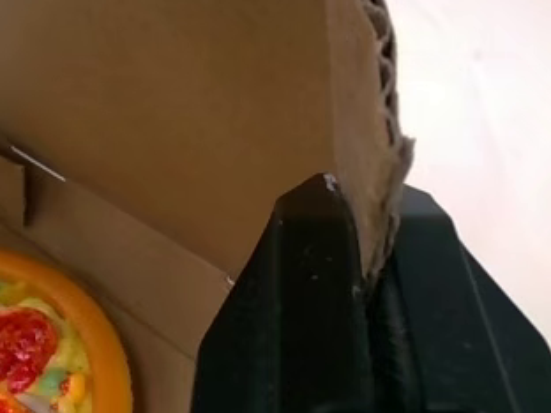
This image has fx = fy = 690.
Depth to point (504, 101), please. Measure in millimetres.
The depth is 411mm.
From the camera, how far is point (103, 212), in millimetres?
Point (103, 212) sits about 258mm away.
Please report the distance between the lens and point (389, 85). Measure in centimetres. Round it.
Approximately 6cm.
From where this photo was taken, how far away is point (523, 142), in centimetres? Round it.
The depth is 39cm.
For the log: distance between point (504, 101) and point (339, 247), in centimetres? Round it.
37cm or so.
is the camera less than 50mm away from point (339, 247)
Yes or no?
No
